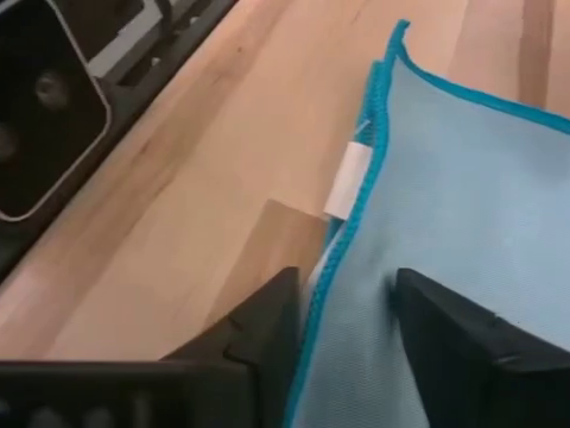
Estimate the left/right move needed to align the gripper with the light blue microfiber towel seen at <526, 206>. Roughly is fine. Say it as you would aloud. Seven centimetres to the right.
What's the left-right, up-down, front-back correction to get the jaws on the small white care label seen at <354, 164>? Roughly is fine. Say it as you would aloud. Zero centimetres to the right / two centimetres up / four centimetres forward.
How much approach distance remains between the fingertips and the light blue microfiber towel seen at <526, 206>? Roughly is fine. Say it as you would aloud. Three centimetres.
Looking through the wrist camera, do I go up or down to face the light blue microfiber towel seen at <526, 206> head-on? Up.
